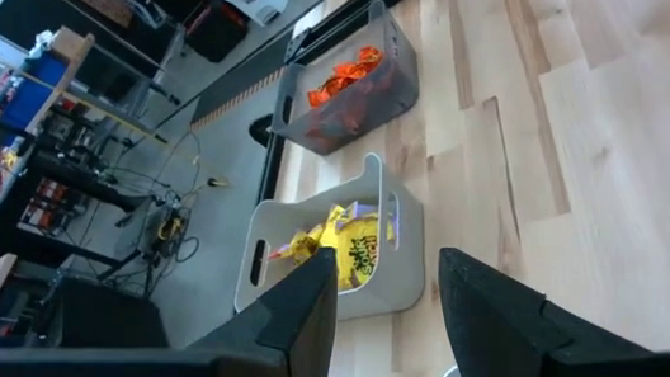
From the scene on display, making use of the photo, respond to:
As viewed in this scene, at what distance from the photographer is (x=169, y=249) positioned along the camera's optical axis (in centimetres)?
300.3

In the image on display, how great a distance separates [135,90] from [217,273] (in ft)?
9.628

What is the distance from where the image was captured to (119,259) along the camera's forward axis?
3327 mm

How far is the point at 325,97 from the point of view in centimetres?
60.4

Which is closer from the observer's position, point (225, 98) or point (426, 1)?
point (426, 1)

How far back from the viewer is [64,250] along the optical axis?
9.944 ft

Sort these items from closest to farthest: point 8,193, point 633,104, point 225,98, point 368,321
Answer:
1. point 633,104
2. point 368,321
3. point 8,193
4. point 225,98

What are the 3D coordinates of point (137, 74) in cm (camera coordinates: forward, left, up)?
(434.6, 204.7, 118.7)

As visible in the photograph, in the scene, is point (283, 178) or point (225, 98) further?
point (225, 98)

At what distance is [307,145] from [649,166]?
15.41 inches

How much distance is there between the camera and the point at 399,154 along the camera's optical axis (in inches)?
19.23

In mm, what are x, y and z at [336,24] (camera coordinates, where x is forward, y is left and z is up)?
(749, -4, 297)

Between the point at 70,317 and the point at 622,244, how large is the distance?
2.484 m

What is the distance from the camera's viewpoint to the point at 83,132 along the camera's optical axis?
4.812m

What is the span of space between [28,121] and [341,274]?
396.3 centimetres

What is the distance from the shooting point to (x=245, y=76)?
3530 millimetres

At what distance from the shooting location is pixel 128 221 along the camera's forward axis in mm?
3625

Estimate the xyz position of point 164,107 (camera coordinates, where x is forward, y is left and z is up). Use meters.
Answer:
(4.821, 1.965, 0.937)

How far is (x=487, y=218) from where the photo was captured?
36.8 cm

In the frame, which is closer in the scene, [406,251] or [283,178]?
[406,251]

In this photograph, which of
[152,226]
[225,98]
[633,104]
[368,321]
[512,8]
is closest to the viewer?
[633,104]

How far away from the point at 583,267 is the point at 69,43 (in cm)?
448.0

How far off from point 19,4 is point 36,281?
3127 millimetres
